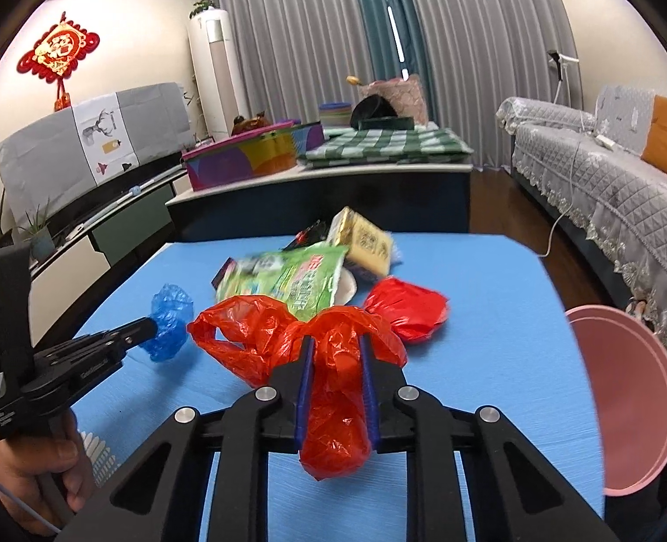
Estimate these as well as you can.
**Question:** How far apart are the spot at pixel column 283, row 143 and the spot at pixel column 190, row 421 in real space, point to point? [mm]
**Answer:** Just about 452 millimeters.

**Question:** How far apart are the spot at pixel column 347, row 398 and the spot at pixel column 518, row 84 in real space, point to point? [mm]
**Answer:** Just about 2394 millimeters.

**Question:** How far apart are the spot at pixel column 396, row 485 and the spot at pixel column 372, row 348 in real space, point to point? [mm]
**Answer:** Just about 101 millimeters.

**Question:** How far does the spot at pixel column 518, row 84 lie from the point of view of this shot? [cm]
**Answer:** About 131.1 centimeters.

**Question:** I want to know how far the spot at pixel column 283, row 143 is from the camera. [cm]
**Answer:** Depth: 42.4 centimeters.

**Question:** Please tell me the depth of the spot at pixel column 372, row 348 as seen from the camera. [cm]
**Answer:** Depth: 11.2 centimeters.

